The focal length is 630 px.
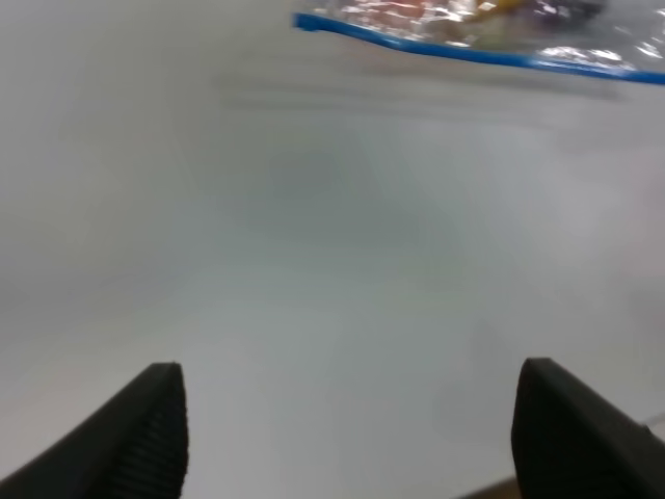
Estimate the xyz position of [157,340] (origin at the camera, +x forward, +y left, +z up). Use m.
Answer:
(0.404, 0.115, -0.055)

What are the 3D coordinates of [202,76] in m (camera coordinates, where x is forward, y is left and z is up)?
(0.534, 0.115, 0.149)

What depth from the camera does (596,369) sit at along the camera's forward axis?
41.2 cm

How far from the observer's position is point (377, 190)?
482 mm

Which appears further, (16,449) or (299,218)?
(299,218)

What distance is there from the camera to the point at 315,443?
0.374 m

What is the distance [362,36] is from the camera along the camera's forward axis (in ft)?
1.518

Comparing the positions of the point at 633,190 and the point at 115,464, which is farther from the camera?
the point at 633,190

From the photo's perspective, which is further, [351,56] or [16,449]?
[351,56]

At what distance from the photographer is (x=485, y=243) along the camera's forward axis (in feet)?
1.516

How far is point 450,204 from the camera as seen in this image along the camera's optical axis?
48.0cm

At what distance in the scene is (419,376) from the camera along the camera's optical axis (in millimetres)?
401

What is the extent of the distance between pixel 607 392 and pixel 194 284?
0.910ft

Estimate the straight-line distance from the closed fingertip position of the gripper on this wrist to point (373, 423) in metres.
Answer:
0.270

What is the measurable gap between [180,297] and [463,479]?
21.2 cm

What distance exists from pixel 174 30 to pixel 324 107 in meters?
0.159

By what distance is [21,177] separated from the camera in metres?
0.465

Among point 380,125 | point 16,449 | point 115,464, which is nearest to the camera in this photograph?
point 115,464

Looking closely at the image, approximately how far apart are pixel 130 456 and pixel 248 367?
307 mm

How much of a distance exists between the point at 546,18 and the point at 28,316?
469mm

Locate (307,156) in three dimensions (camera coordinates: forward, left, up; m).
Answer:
(0.496, 0.025, 0.076)

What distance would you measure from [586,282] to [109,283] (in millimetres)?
330

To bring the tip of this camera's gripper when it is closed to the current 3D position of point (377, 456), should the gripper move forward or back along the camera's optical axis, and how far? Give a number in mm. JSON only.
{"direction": "forward", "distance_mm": 249}

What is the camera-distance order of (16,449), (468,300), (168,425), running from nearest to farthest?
(168,425) → (16,449) → (468,300)

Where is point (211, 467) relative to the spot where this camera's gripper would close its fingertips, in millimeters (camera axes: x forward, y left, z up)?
(239, 76, -92)

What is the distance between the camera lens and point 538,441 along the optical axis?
0.111 m

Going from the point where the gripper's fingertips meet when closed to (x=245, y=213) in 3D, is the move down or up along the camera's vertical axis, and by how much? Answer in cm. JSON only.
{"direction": "up", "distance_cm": 5.9}
